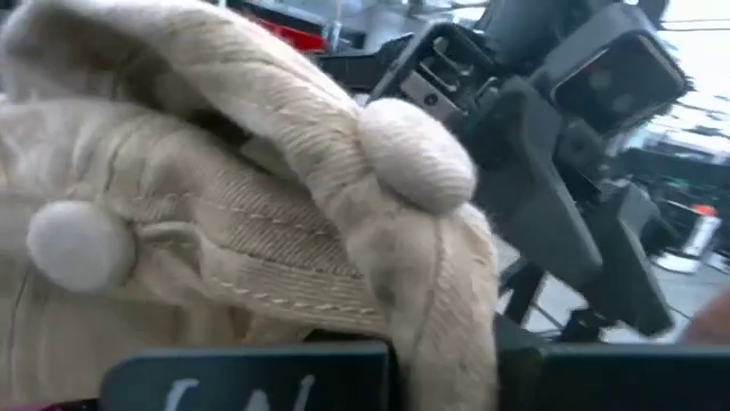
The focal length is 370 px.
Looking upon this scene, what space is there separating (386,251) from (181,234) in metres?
0.04

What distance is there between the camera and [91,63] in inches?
3.26

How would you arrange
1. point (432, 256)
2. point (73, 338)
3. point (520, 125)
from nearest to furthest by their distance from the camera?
1. point (432, 256)
2. point (73, 338)
3. point (520, 125)

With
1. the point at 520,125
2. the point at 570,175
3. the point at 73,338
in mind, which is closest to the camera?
the point at 73,338

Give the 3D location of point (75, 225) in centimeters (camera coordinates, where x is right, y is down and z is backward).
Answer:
(-6.0, 0.3, -7.5)

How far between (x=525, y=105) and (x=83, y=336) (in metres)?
0.16

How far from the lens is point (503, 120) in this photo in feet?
0.49

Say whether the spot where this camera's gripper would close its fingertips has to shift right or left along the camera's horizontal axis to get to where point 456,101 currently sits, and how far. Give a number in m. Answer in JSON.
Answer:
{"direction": "right", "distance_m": 0.029}

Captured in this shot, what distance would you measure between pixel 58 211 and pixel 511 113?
147 millimetres

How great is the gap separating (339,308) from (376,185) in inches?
0.97

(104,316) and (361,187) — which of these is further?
(104,316)

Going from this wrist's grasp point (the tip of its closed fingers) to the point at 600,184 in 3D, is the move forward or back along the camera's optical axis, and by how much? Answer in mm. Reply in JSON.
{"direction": "forward", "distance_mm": 70}

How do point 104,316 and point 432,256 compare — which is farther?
point 104,316

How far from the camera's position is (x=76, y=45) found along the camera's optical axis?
81 millimetres

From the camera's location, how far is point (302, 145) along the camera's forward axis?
6.5 cm

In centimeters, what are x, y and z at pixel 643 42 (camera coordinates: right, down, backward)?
(11.9, -7.2, -15.8)

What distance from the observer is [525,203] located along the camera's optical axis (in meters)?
0.13

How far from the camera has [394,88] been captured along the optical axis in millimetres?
162

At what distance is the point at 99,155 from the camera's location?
0.253 ft

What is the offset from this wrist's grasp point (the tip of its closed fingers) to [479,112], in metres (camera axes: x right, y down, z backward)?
(0.036, -0.059, -0.043)

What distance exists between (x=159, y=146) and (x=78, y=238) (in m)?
0.03

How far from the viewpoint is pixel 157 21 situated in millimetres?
70

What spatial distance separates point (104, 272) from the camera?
0.252ft

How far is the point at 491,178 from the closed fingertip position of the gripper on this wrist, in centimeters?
6.3

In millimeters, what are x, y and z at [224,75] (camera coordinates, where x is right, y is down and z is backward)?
(-27, -25, -69)

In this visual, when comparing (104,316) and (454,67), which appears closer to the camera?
(104,316)

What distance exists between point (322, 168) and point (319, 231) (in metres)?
0.01
